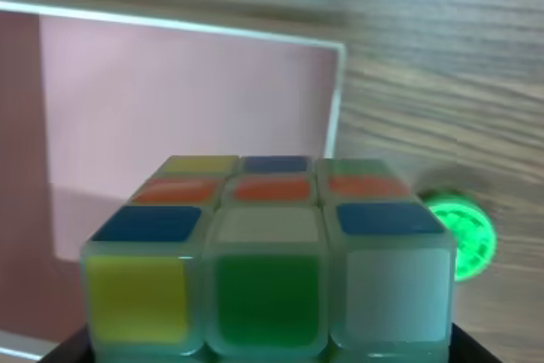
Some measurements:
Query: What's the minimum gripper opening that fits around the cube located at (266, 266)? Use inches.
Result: 0.7
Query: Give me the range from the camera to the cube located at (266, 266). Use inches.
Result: 2.7
